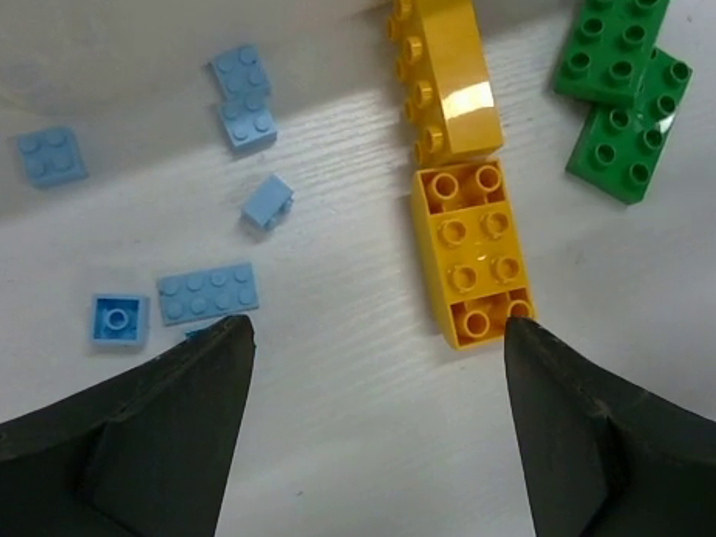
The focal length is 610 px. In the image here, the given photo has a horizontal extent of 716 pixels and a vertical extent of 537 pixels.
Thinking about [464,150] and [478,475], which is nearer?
[464,150]

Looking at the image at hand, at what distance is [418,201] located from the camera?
0.698ft

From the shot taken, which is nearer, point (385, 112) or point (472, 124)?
point (472, 124)

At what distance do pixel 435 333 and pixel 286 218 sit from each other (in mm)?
68

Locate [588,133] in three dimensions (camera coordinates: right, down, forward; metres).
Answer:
(0.090, -0.053, 0.229)

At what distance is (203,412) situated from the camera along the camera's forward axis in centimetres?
11.5

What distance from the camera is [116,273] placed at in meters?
0.209

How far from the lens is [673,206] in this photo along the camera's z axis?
24.1 cm

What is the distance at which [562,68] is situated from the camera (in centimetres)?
22.9

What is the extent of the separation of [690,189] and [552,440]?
0.188 meters

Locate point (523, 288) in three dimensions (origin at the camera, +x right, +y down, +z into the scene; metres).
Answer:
(0.058, 0.007, 0.209)

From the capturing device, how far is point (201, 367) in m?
0.114

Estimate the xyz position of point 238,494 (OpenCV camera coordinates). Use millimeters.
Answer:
(-40, 76, 209)

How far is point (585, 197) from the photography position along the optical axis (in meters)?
0.236

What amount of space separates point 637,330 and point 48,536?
221mm

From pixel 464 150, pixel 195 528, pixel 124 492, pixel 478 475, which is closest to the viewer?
pixel 124 492

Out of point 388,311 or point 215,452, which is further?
point 388,311

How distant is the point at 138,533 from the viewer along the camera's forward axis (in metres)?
0.088

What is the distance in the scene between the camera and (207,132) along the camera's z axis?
218 mm

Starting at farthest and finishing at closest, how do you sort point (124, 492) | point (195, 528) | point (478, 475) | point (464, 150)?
point (478, 475) → point (464, 150) → point (195, 528) → point (124, 492)

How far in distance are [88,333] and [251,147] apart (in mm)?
81

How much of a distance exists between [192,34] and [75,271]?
8.6 cm

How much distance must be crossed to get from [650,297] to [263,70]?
17.3cm
